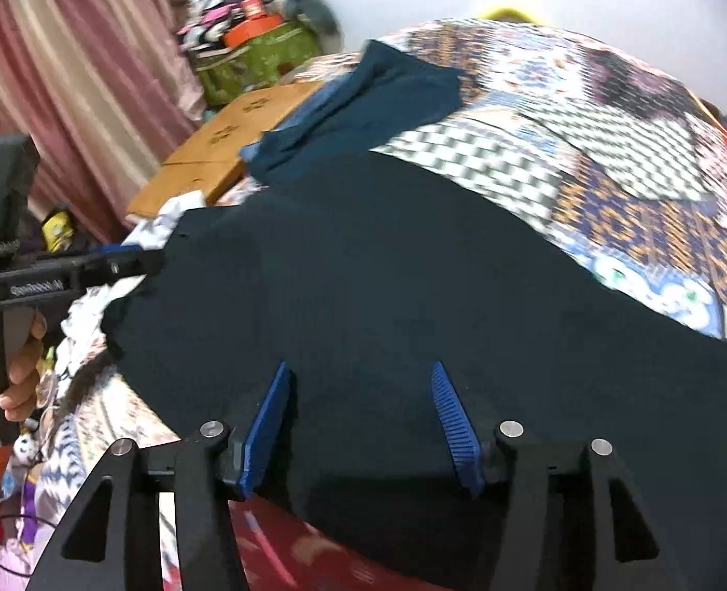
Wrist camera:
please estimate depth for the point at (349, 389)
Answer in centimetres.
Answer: 12.4 centimetres
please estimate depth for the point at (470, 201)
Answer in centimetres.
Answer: 19.8 centimetres
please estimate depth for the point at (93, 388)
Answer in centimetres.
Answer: 15.4 centimetres
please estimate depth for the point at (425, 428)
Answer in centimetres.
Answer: 11.1 centimetres
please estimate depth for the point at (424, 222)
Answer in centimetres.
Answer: 18.8 centimetres
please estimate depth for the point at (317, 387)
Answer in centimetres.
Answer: 12.6 centimetres
